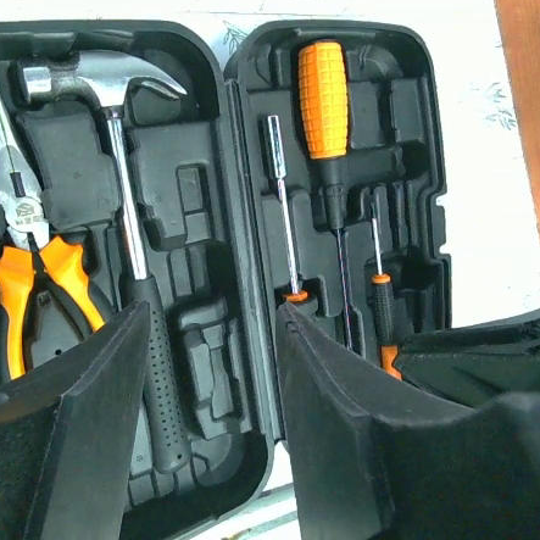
**Question:** If you ran a tape measure from the lens to each object, which of the orange-handled pliers @ <17, 189> or the orange-and-black screwdriver @ <383, 302> would give the larger reading? Answer in JSON.
**Answer:** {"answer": "the orange-and-black screwdriver"}

**Question:** If the orange-handled pliers @ <17, 189> slid into the orange-and-black screwdriver @ <383, 302>, which way would the orange-and-black screwdriver @ <383, 302> get knocked from the camera's view, left or right? Answer in JSON.
**Answer:** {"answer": "right"}

**Question:** Which word wrongly describes where the hammer @ <99, 77> is relative to the orange-handled pliers @ <17, 189>, right or left? Answer in JSON.
**Answer:** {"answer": "left"}

**Question:** If the photo is rotated 90 degrees clockwise, which ends up farther left: the orange-and-black screwdriver @ <383, 302> or the orange-handled pliers @ <17, 189>? Answer in JSON.
**Answer:** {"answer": "the orange-and-black screwdriver"}

**Question:** Plotting raw top-origin pixel (x, y) centers on a standard y-up chart, which point sits nearer the chart's bottom, the orange-and-black screwdriver @ <383, 302> or the hammer @ <99, 77>? Answer in JSON.
**Answer:** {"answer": "the hammer"}

